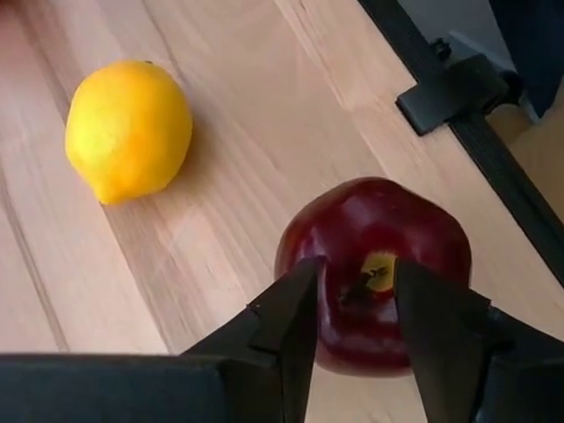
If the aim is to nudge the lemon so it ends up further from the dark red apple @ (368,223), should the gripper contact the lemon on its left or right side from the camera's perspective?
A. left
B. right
B.
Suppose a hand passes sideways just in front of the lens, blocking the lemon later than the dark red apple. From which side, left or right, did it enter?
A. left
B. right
B.
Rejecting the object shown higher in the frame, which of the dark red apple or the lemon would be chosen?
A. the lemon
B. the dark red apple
B.
